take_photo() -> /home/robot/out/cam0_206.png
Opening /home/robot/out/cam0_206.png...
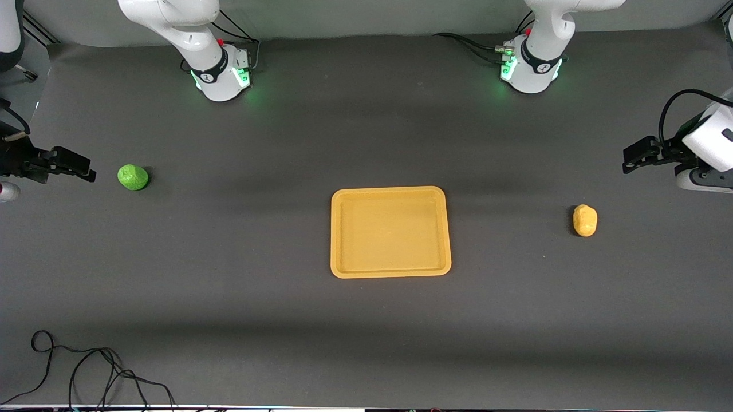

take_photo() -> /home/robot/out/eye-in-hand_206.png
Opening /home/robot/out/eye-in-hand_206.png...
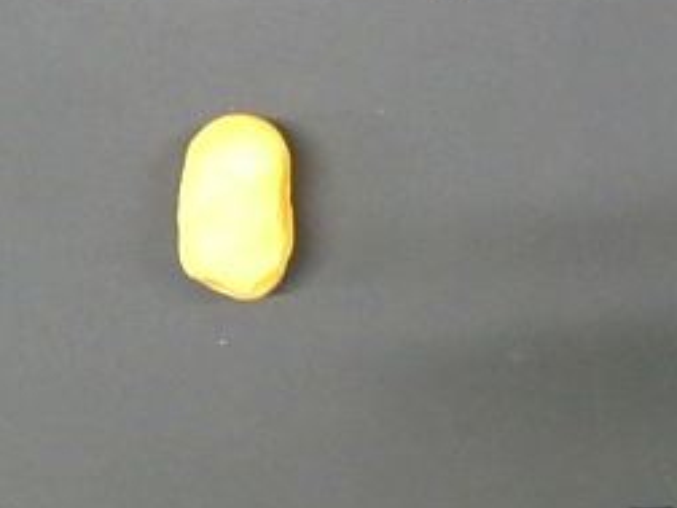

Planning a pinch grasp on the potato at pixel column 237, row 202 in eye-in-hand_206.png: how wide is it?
Looks like 5.8 centimetres.
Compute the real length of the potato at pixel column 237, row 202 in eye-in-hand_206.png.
Around 9.1 centimetres, longest side.
